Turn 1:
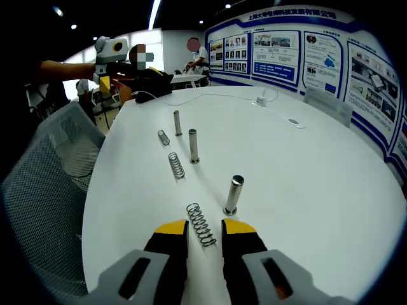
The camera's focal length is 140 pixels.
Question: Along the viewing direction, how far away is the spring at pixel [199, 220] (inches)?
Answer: Depth: 5.6 in.

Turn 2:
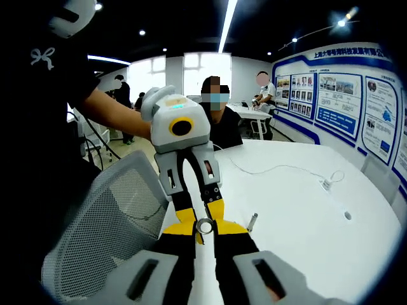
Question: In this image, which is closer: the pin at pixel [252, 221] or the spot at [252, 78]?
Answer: The pin at pixel [252, 221] is nearer.

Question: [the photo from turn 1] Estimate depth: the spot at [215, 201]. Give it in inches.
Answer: About 6.5 in from the camera.

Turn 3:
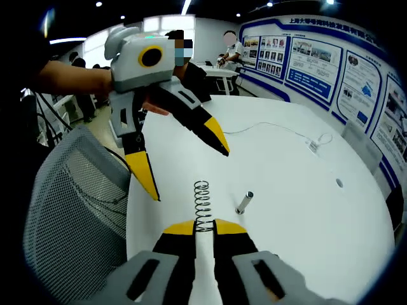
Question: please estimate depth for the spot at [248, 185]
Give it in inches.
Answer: Roughly 10.7 in.

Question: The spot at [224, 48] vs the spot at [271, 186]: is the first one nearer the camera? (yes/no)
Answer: No

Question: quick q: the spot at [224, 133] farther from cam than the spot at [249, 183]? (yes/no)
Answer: Yes

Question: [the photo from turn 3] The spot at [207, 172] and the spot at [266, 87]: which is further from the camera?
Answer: The spot at [266, 87], I'd say.

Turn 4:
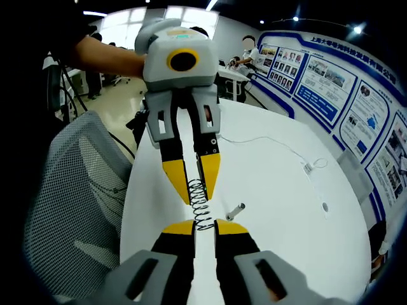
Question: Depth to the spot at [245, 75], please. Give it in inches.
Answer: The depth is 83.5 in.

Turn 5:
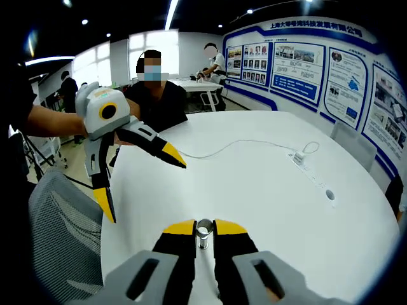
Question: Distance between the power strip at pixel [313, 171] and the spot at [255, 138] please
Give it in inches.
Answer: Looks like 10.4 in.

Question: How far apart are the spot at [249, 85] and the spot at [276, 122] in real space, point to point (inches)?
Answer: approx 113.8 in

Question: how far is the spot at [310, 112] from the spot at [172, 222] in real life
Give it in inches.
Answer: About 94.4 in apart.

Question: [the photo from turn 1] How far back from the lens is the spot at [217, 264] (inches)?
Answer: 4.0 in or so.

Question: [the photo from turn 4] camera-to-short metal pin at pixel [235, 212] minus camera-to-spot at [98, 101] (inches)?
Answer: About -66.0 in.

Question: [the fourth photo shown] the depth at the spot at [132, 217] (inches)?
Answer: Estimated at 8.0 in.

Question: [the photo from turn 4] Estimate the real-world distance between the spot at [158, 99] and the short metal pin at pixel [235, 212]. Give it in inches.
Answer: I get 8.3 in.

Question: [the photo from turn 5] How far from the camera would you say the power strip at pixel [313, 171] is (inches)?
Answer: It's roughly 13.8 in from the lens.

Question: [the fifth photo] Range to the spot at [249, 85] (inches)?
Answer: Looks like 116.4 in.

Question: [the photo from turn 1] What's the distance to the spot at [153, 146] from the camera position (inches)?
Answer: Roughly 10.5 in from the viewpoint.

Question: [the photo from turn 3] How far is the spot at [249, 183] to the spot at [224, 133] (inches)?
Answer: About 7.6 in.

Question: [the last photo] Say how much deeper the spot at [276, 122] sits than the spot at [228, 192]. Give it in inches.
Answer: Close to 15.3 in.

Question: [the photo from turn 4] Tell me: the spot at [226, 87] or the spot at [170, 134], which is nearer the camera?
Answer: The spot at [170, 134] is closer to the camera.

